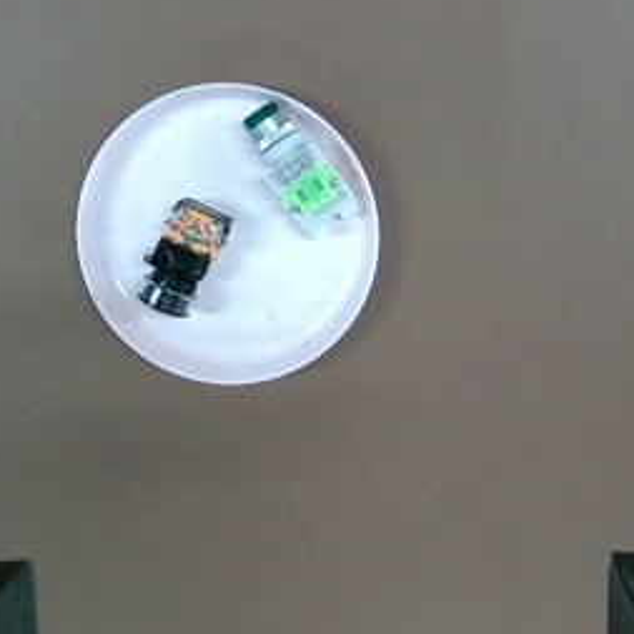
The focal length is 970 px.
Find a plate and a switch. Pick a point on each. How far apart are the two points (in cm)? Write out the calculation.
Plate: pixel (261, 332), depth ≈ 61.0 cm
Switch: pixel (181, 259), depth ≈ 57.8 cm
Difference in the image plane ≈ 6.4 cm
Depth difference = 61.0 - 57.8 = 3.2 cm
Distance = √(difference in the image plane² + depth difference²) = √(6.4² + 3.2²) = 7.2 cm
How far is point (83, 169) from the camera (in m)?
0.60
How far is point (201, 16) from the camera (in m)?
0.59
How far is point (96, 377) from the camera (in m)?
0.62
